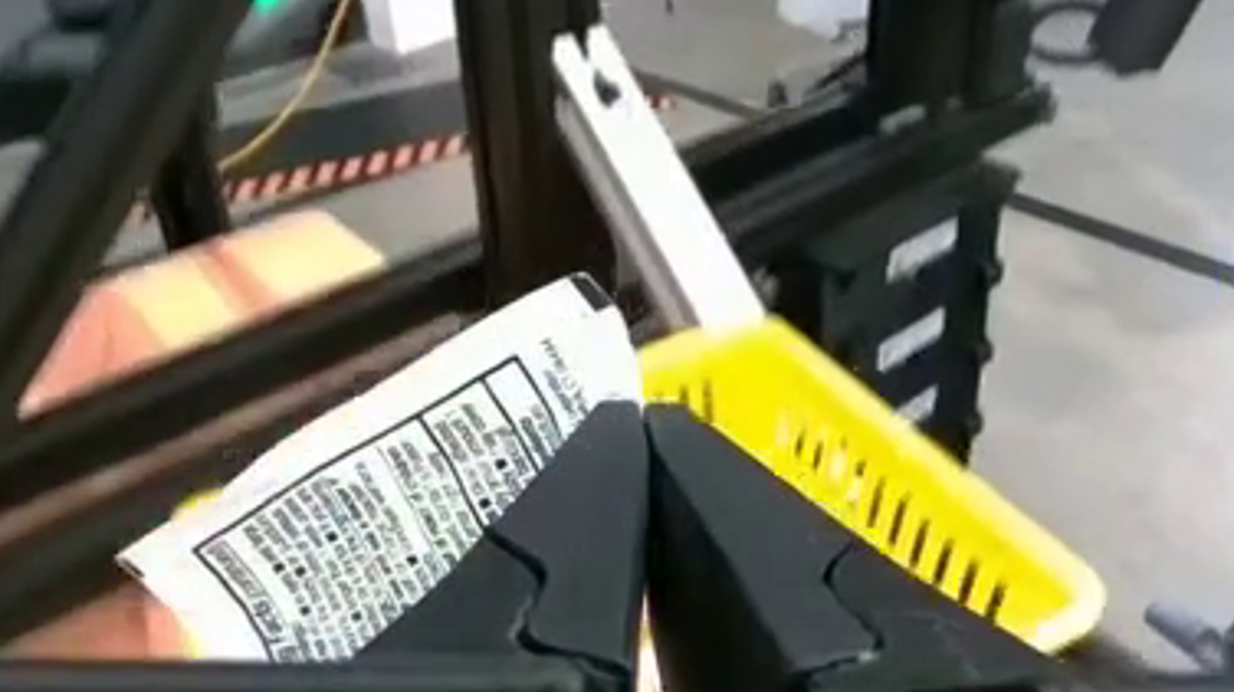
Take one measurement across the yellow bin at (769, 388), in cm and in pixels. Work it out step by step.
Actual size ≈ 11.4 cm
Edge pixels: (676, 335), (1098, 613)
Size in pixels = √((1098 − 676)² + (613 − 335)²) = 505 px
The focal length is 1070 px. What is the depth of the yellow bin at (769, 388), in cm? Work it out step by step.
Distance from the camera = focal length × actual size ÷ size in pixels = 1070 × 11.4 ÷ 505 = 24.2 cm
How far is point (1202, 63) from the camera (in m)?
2.459
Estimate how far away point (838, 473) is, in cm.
24.5
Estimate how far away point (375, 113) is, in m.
2.173
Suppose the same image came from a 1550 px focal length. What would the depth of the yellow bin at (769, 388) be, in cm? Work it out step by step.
Distance from the camera = focal length × actual size ÷ size in pixels = 1550 × 11.4 ÷ 505 = 35.0 cm
